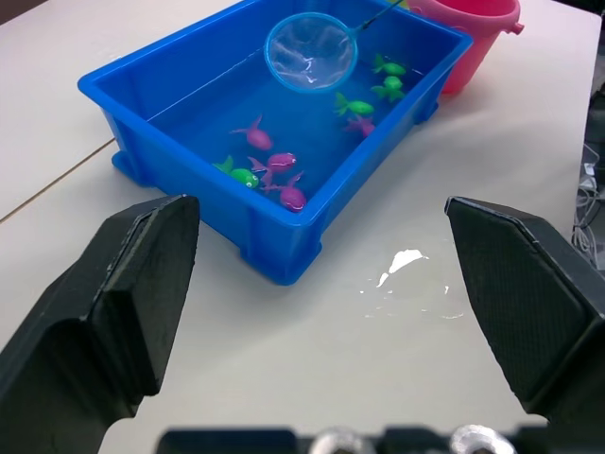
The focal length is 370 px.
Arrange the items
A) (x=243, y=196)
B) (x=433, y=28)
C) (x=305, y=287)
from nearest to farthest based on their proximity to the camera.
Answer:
(x=243, y=196)
(x=305, y=287)
(x=433, y=28)

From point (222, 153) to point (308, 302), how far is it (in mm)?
141

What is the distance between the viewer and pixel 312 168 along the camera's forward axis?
30.8 cm

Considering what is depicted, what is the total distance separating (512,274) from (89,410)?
3.12 inches

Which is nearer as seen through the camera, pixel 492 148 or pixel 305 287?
pixel 305 287

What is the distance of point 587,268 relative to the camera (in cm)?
6.3

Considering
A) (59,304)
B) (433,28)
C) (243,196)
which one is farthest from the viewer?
(433,28)

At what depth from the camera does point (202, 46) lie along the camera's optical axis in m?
0.31

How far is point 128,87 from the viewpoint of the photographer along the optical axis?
0.911 feet

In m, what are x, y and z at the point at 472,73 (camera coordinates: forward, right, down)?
(0.405, 0.187, -0.167)

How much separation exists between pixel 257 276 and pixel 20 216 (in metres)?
0.18

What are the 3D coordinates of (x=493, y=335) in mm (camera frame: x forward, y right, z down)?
(78, 41, 23)

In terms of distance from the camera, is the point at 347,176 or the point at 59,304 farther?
the point at 347,176

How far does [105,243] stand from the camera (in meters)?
0.07

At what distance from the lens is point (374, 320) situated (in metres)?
0.26

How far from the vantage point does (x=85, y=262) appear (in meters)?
0.06

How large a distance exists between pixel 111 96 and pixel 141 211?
23.9 centimetres

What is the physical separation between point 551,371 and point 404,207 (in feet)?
0.88

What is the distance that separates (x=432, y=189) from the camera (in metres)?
0.34

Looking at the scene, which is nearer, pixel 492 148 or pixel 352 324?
pixel 352 324

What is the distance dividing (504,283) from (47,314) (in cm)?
8.1

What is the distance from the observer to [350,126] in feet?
1.13

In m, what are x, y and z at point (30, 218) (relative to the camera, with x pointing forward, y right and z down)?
(0.276, -0.202, -0.006)
